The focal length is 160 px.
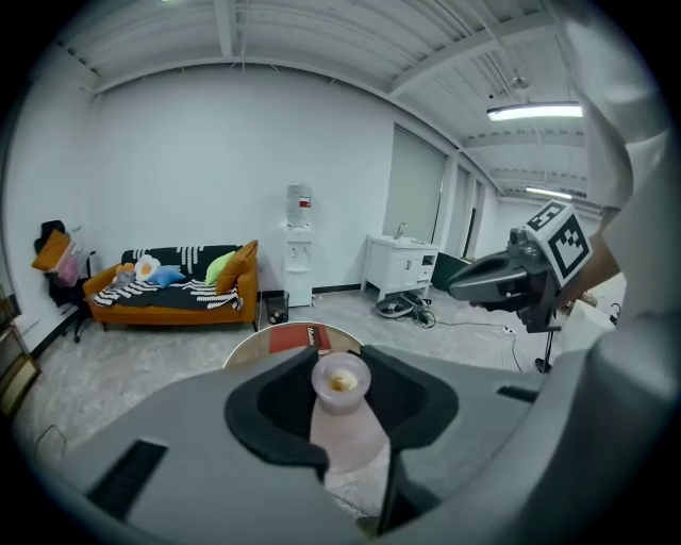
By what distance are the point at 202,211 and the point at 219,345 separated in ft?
4.286

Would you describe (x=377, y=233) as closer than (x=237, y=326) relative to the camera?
No

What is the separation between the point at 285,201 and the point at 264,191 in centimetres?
25.3

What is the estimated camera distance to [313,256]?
6.391 feet

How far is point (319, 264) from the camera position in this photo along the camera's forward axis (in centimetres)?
201.5

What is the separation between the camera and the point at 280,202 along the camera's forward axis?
1602mm

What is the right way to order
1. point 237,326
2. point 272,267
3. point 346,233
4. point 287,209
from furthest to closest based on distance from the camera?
point 346,233
point 272,267
point 287,209
point 237,326

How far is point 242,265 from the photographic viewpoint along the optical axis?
1046 mm

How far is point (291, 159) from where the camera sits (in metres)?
1.492

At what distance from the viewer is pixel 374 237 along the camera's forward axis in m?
2.060

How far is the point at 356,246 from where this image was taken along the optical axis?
7.107 ft

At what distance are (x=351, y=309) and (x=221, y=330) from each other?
137.2 cm

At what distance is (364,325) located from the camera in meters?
1.583

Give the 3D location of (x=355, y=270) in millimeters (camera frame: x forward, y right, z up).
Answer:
(2282, 227, -12)

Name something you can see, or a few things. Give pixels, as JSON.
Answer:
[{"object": "translucent pinkish container", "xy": [343, 422]}]

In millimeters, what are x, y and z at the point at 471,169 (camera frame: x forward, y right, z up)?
(2930, 3287, 2507)

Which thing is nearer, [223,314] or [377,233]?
[223,314]

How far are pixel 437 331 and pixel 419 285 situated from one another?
33.70 inches
